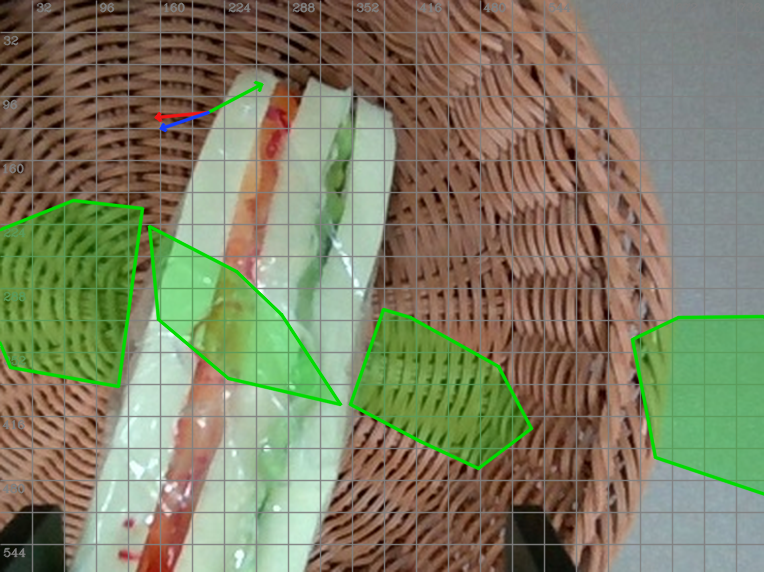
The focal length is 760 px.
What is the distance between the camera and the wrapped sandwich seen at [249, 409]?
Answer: approximately 15.6 cm
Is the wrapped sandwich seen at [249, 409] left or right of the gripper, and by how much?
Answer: left 1.2 cm
